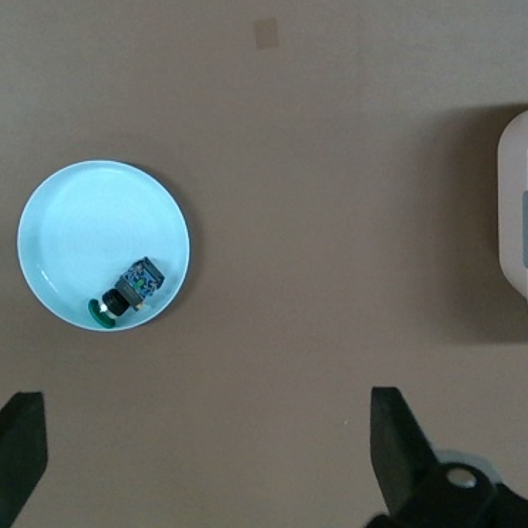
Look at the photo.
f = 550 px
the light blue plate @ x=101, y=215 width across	18.5 cm
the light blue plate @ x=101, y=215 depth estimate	59.6 cm
